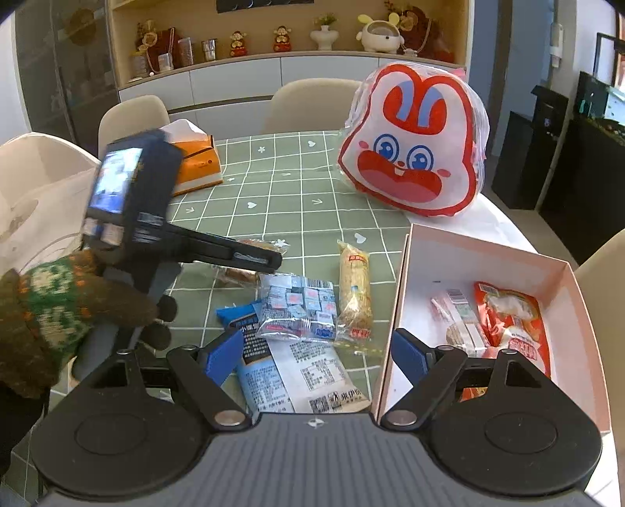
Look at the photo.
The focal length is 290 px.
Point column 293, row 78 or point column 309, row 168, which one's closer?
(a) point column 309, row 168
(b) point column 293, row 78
(a) point column 309, row 168
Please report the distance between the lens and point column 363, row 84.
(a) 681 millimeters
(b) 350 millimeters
(b) 350 millimeters
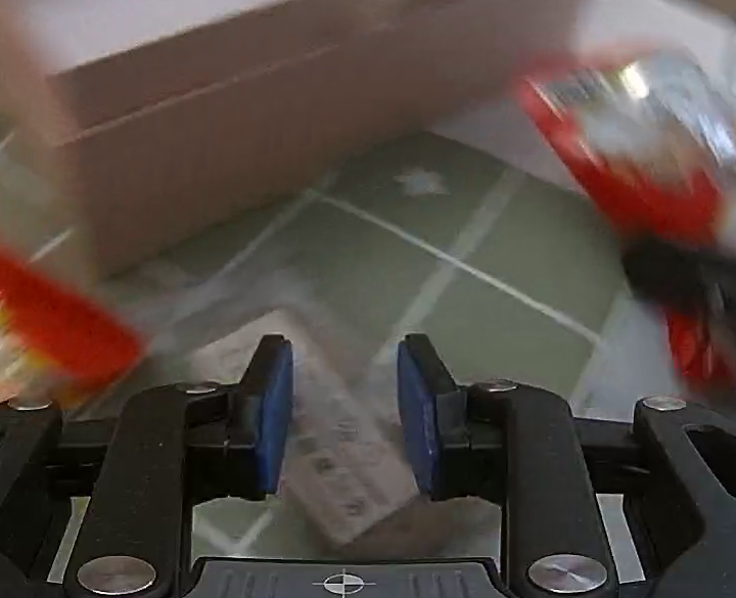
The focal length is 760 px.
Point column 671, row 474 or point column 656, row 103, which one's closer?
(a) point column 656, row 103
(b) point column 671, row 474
(b) point column 671, row 474
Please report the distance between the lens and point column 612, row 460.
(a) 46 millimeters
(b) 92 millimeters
(b) 92 millimeters
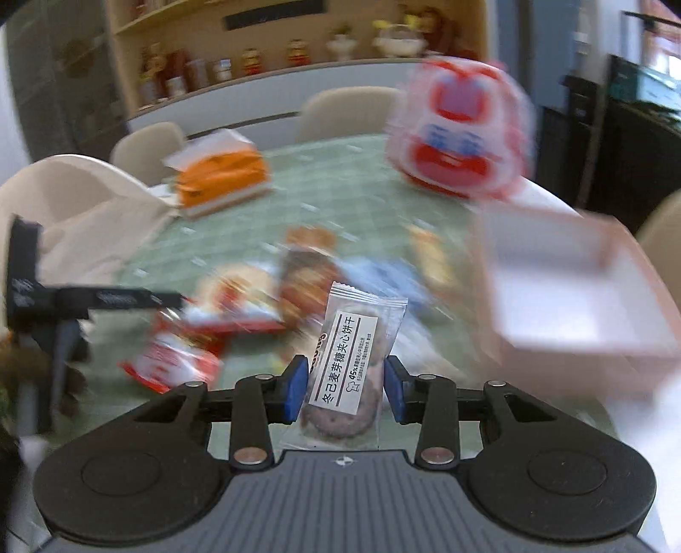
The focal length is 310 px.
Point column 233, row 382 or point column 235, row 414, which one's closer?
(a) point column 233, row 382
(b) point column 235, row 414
(b) point column 235, row 414
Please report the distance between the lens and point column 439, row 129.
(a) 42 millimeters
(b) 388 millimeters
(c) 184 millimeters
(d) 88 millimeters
(b) 388 millimeters
